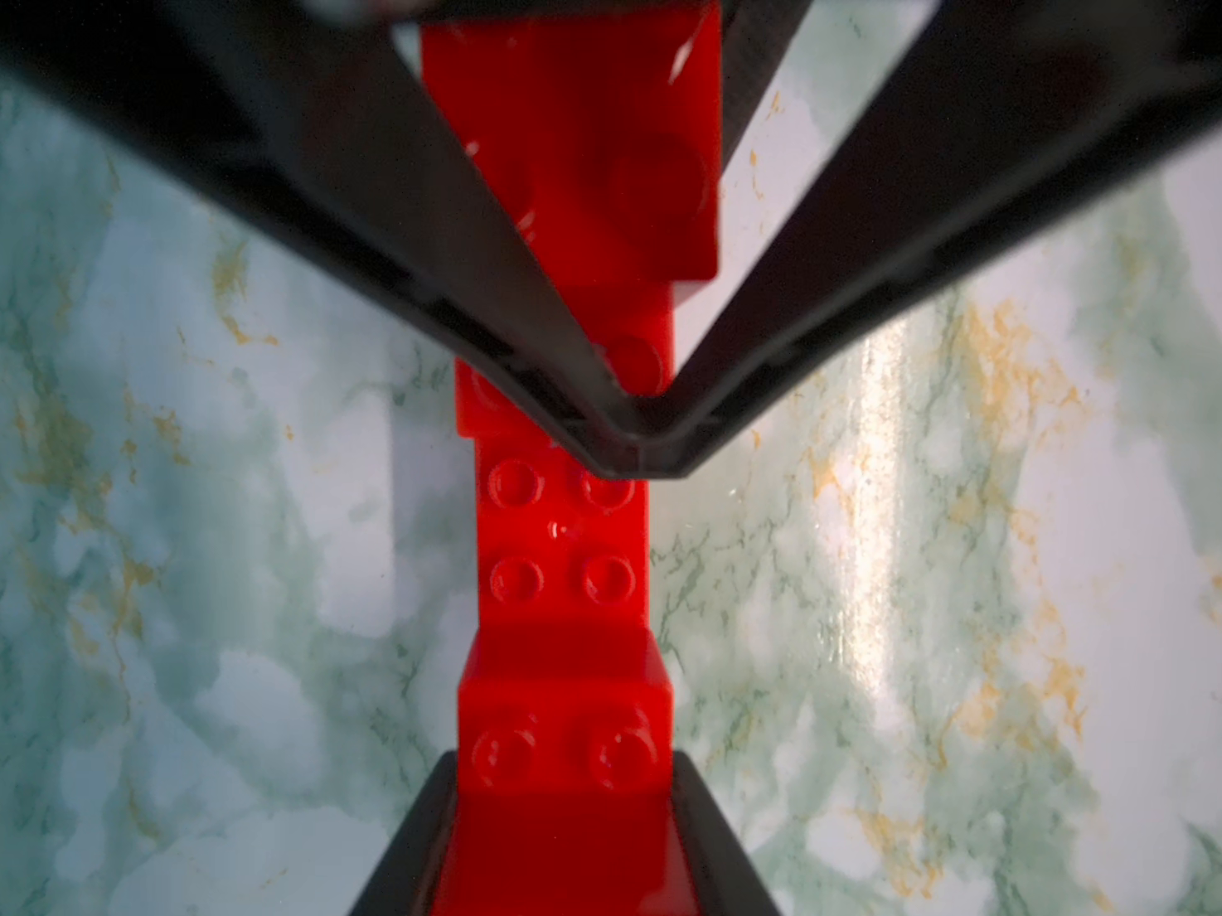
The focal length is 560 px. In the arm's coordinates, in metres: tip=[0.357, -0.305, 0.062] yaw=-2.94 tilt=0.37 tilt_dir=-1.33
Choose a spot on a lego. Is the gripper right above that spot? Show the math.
Lego: pixel (558, 532)
Where the gripper would land: (553, 782)
Offset right in the picture ≈ 0.000 m
Offset up in the picture ≈ 0.041 m
Picture right, in the arm's axes = (cos(yaw), sin(yaw)) = (cos(-2.94), sin(-2.94)) = (-0.980, -0.200)
Picture up, in the arm's axes = (-sin(yaw), cos(yaw)) = (0.200, -0.980)
Move = offset right · picture right + offset up · picture up = 0.000 · (-0.980, -0.200) + 0.041 · (0.200, -0.980) = (0.008, -0.040) m
Goal = tip + move = (0.357, -0.305) + (0.008, -0.040) = (0.365, -0.345) m
Distance to move = √(0.008² + (-0.040)²) = 0.041 m
Lined up (within 0.02 m)? 0.041 ≥ 0.02, so no
